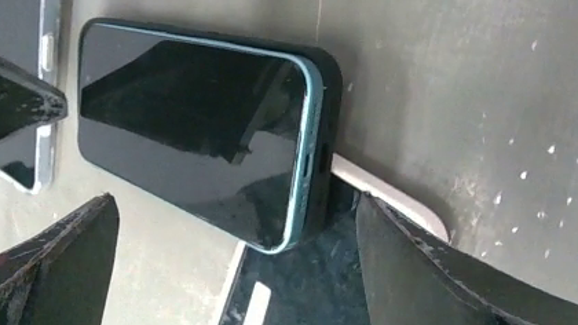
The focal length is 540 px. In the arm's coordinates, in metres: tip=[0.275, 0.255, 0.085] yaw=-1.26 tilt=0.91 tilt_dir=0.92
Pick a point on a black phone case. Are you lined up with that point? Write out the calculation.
Black phone case: at (329, 70)
Spot straight below the gripper: (338, 168)
Error right in the picture ≈ -0.001 m
Error up in the picture ≈ 0.035 m
Picture right, in the arm's axes = (cos(yaw), sin(yaw)) = (cos(-1.26), sin(-1.26)) = (0.306, -0.952)
Picture up, in the arm's axes = (-sin(yaw), cos(yaw)) = (0.952, 0.306)
Move = error right × picture right + error up × picture up = -0.001 × (0.306, -0.952) + 0.035 × (0.952, 0.306) = (0.033, 0.012) m
New position = tip + move = (0.275, 0.255) + (0.033, 0.012) = (0.308, 0.267) m
Length of the move = √(0.033² + 0.012²) = 0.035 m
Lined up (within 0.02 m)? 0.035 ≥ 0.02, so no
